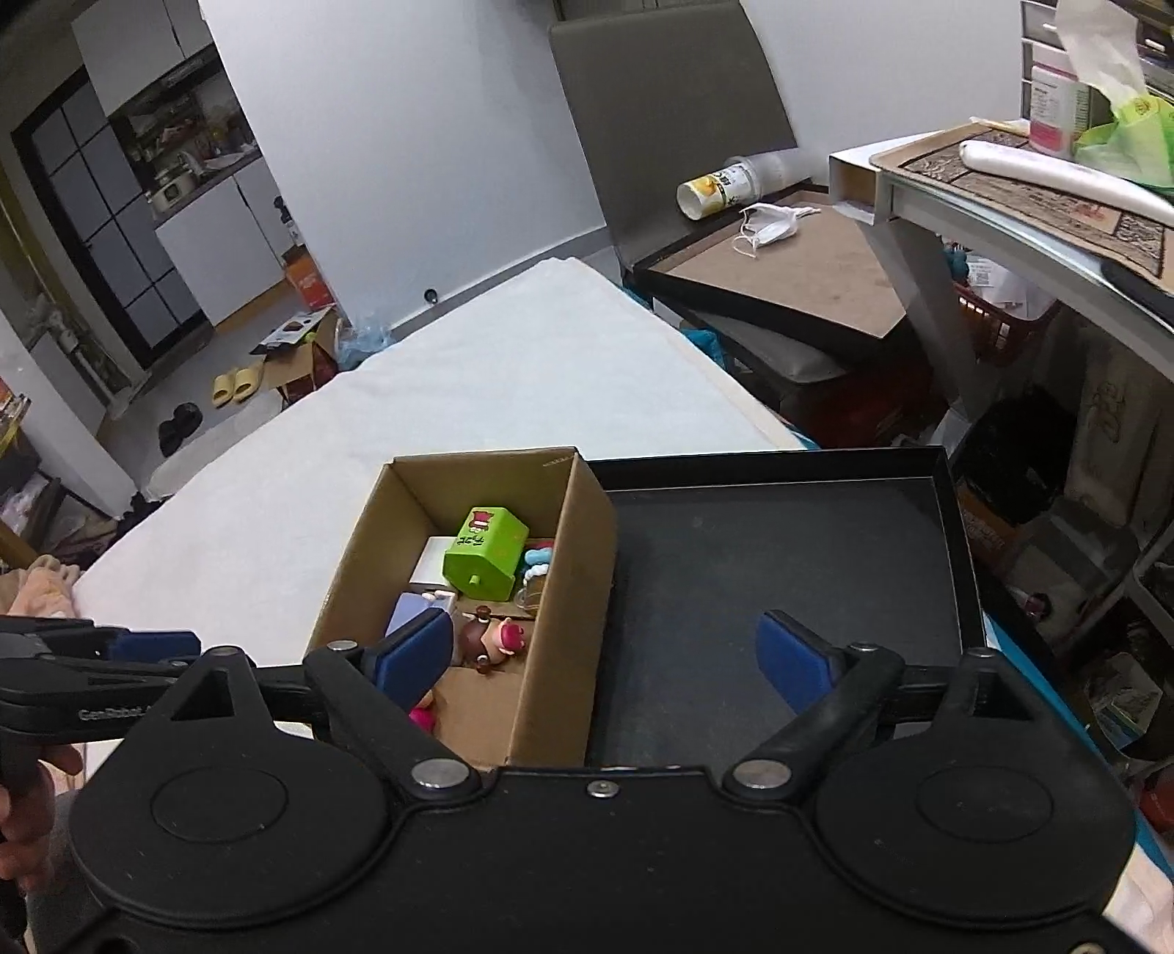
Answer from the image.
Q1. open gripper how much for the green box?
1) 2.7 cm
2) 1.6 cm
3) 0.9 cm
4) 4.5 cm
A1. 4

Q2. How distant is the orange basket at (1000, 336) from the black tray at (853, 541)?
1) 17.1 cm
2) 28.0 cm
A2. 2

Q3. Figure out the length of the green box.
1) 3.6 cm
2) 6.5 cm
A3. 2

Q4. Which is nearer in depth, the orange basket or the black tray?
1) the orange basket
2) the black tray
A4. 2

